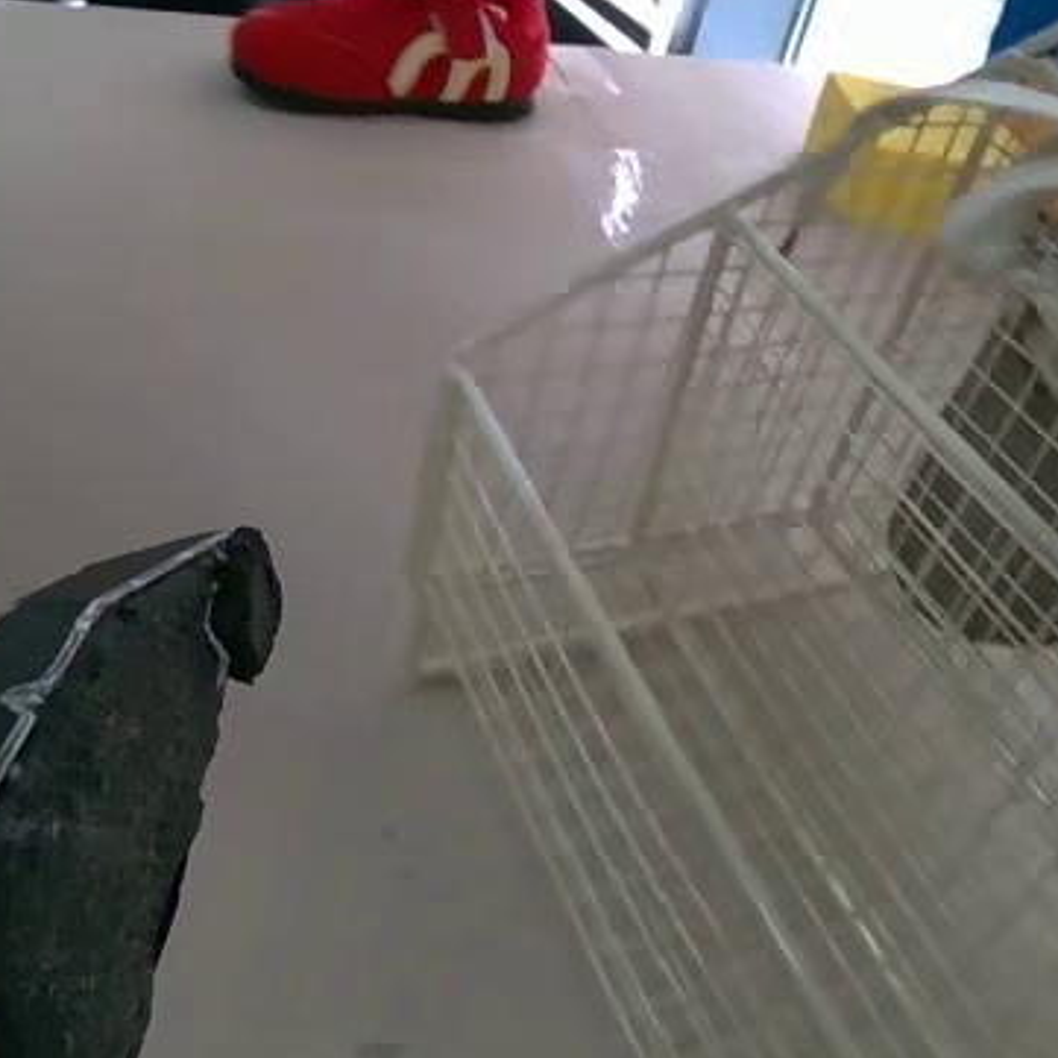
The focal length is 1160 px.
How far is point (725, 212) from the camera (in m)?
0.277
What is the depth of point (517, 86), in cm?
60.3
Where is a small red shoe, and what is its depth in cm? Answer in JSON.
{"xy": [423, 39], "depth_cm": 57.5}
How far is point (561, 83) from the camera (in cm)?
67.1
